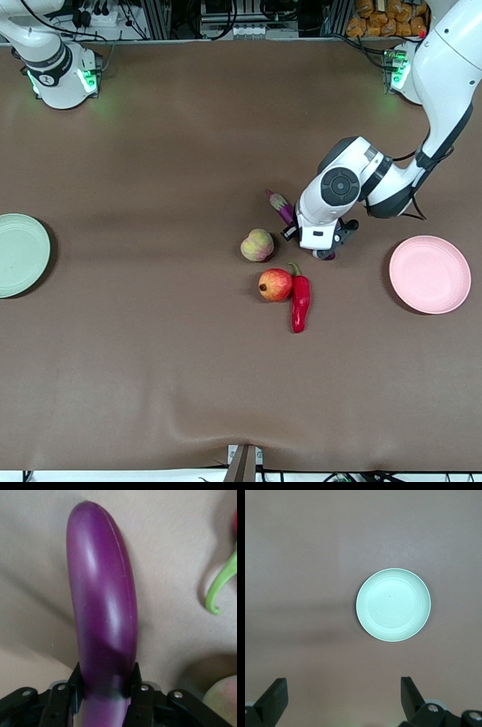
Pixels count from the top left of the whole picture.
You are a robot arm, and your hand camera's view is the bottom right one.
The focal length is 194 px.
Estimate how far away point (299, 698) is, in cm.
67.0
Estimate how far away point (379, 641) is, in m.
0.62
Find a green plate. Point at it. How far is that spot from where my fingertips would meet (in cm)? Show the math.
Where the fingertips would meet: at (344, 680), depth ~ 16.4 cm
Green plate: at (393, 604), depth ~ 59.5 cm
Ahead = object depth - fingertip depth = 59.5 - 16.4 = 43.1 cm
Right of the fingertips ~ 12.3 cm
Down from the fingertips ~ -7.8 cm
Total distance = sqrt(ahead**2 + right**2 + down**2) = sqrt(43.1**2 + 12.3**2 + (-7.8)**2) = 45.5 cm
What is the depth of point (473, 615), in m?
0.60
